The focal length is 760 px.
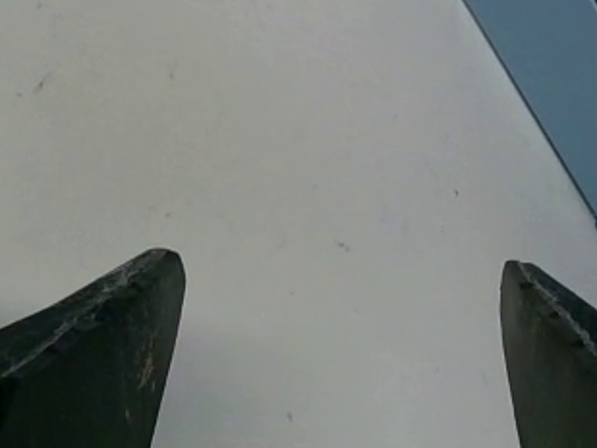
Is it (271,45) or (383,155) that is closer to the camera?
(271,45)

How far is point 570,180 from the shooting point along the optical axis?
43.6 cm

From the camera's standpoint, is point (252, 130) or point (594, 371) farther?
point (252, 130)

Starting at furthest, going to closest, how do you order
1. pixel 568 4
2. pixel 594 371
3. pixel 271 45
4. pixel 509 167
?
pixel 509 167 > pixel 568 4 > pixel 271 45 > pixel 594 371

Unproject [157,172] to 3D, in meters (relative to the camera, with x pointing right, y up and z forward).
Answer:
(-0.054, 0.020, 0.298)

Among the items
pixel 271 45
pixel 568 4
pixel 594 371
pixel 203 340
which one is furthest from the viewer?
pixel 568 4

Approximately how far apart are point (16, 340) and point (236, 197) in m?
0.216

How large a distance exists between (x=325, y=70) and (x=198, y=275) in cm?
11.2

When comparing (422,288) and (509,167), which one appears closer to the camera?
(422,288)

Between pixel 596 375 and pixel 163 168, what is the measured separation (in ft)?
0.768

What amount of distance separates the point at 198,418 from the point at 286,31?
167mm

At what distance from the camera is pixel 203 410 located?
0.301 meters

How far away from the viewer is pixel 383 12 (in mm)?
368

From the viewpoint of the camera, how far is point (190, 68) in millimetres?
309

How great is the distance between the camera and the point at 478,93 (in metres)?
0.399

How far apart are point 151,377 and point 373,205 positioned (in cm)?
22.8

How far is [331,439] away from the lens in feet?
1.087

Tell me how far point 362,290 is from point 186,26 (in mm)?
138

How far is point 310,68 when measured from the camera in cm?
34.1

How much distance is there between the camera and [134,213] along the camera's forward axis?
0.959 feet

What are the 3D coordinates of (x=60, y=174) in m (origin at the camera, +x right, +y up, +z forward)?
(-0.084, 0.018, 0.279)

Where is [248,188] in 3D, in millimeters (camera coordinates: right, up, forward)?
(-20, 15, 319)

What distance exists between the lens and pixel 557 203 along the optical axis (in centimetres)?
42.8
